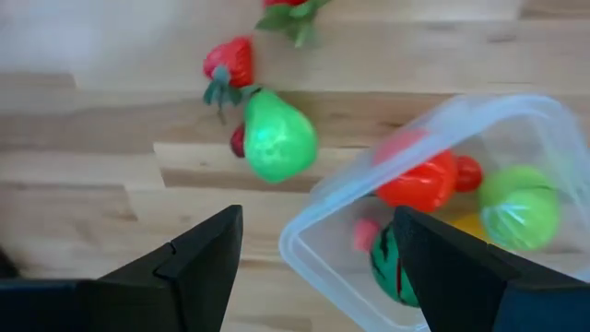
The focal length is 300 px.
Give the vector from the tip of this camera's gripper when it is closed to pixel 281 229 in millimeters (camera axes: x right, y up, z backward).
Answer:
(-25, -38, -171)

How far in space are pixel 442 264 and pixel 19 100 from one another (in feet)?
1.027

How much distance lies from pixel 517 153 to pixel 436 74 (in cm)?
9.2

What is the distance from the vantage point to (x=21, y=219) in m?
0.312

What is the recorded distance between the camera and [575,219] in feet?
0.809

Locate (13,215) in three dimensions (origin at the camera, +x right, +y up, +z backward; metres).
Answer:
(-0.297, -0.049, -0.310)

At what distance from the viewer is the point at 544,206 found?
17.5 centimetres

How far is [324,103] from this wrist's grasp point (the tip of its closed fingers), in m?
0.123

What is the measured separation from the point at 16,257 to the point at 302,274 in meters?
0.341

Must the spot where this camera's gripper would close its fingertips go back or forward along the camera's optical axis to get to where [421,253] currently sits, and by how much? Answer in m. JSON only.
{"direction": "back", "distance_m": 0.022}

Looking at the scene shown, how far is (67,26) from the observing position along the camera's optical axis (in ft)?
0.656

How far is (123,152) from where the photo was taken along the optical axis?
25.0 centimetres

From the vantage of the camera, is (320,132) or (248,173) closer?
(320,132)

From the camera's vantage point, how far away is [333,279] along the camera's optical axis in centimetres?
31.1

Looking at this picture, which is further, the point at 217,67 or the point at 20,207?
the point at 20,207

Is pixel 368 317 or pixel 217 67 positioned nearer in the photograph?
pixel 217 67

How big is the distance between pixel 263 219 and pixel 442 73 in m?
0.187

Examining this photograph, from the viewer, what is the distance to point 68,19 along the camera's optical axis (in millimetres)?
198

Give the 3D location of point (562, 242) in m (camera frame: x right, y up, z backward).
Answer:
(0.234, -0.065, -0.261)

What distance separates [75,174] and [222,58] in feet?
0.649

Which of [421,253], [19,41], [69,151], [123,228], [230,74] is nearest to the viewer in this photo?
[421,253]

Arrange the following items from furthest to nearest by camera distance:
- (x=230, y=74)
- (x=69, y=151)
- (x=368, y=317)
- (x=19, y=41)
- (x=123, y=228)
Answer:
(x=368, y=317), (x=123, y=228), (x=69, y=151), (x=19, y=41), (x=230, y=74)

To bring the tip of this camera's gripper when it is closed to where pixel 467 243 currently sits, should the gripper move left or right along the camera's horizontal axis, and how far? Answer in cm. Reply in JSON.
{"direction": "right", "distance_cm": 3.4}

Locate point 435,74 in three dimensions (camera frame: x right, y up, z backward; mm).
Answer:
(92, 63, -198)

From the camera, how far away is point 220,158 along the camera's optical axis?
0.245m

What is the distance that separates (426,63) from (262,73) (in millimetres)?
109

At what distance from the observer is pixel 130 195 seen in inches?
10.86
